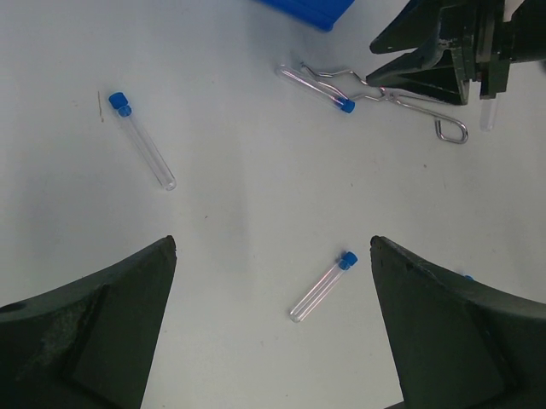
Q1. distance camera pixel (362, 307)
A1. approximately 338mm

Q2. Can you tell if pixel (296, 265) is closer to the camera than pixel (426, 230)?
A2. yes

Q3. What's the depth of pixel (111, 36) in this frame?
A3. approximately 275mm

